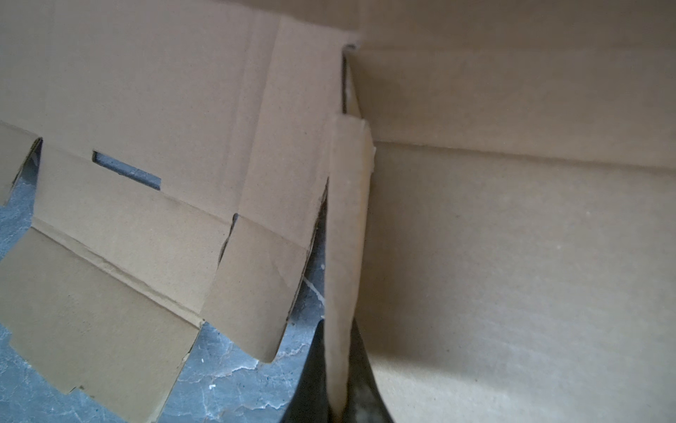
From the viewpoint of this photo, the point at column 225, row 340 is 128 mm away.
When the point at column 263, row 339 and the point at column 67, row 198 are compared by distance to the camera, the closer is the point at column 263, row 339.
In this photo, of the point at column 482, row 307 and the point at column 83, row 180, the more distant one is the point at column 83, row 180.
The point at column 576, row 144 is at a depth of 77 mm.
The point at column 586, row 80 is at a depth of 75 mm.
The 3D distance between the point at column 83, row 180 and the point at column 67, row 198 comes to 20 mm.
